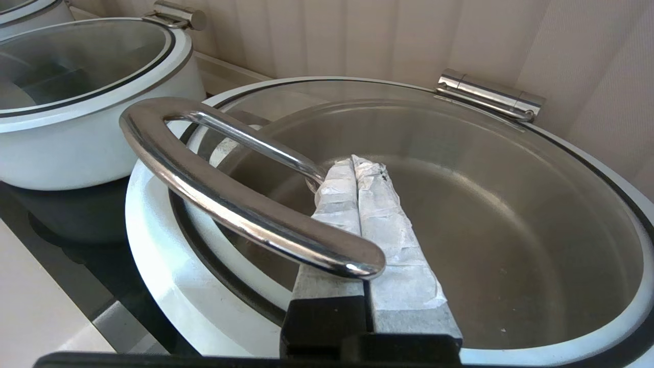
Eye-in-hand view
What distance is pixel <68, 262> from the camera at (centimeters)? 36.3 cm.
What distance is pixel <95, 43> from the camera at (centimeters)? 56.3 cm.
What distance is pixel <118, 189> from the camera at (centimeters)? 44.7 cm.
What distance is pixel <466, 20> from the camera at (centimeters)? 37.1 cm.
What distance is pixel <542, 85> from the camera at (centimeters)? 36.2 cm.
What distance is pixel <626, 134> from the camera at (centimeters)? 33.9 cm.
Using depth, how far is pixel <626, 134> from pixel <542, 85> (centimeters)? 9.6 cm.
